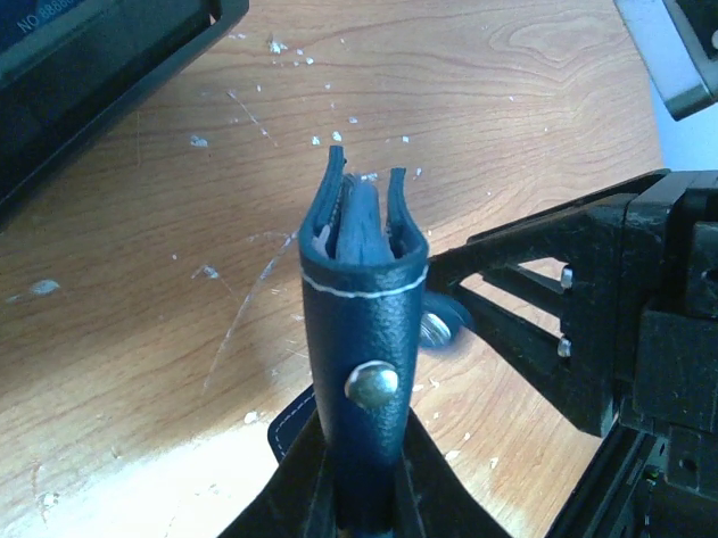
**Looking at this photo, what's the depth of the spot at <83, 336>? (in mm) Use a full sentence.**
The spot at <83, 336> appears at a camera distance of 131 millimeters.

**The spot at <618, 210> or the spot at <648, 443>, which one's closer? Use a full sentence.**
Depth-wise, of the spot at <648, 443> and the spot at <618, 210>, the nearer is the spot at <618, 210>.

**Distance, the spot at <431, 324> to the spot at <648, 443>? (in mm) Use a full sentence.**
The spot at <431, 324> and the spot at <648, 443> sit about 364 millimeters from each other.

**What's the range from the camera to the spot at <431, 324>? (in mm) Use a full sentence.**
Looking through the camera, the spot at <431, 324> is about 172 millimeters away.

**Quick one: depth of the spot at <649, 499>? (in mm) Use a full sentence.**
The estimated depth of the spot at <649, 499> from the camera is 369 millimeters.

